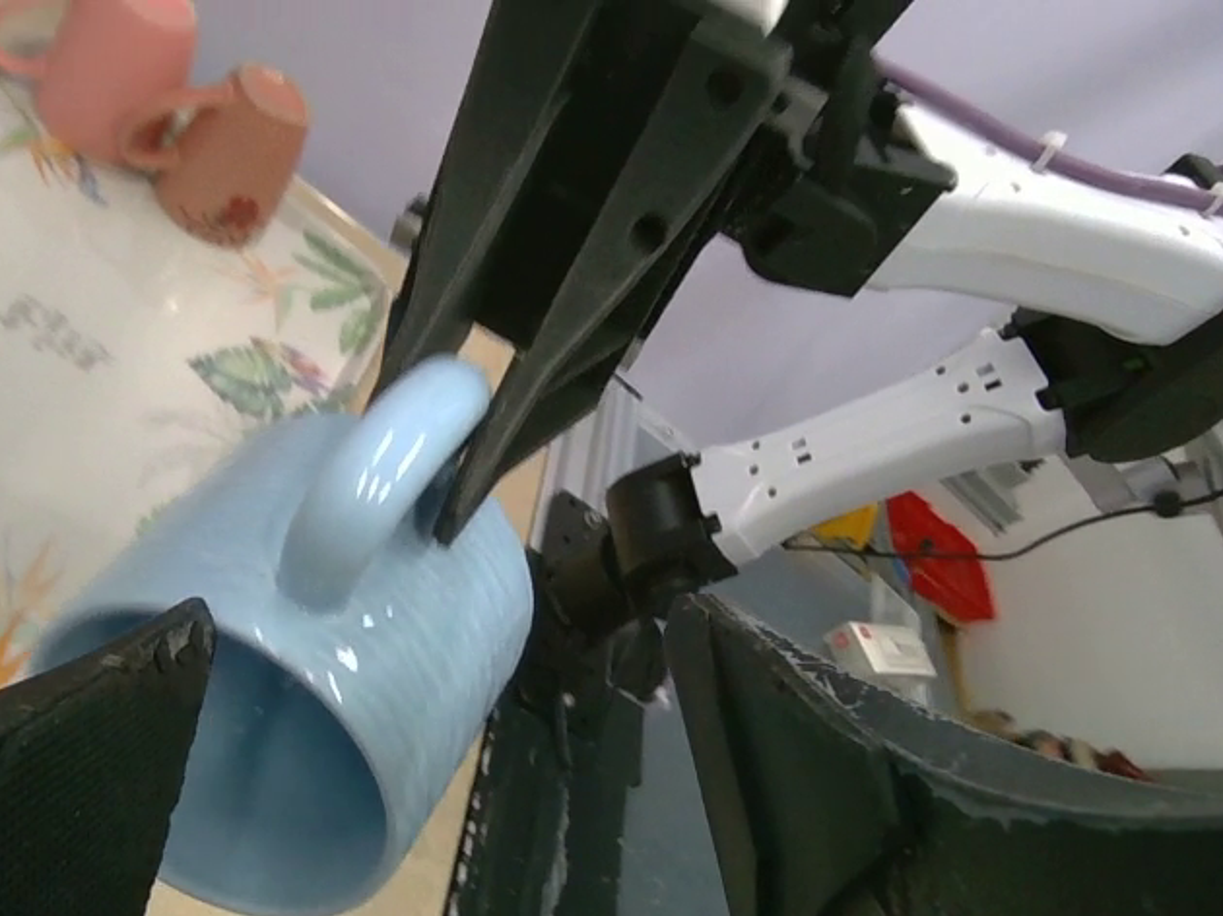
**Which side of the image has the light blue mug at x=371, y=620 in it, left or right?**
left

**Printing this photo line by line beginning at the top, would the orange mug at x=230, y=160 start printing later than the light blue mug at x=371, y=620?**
no

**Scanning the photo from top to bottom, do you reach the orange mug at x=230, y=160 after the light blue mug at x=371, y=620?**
no

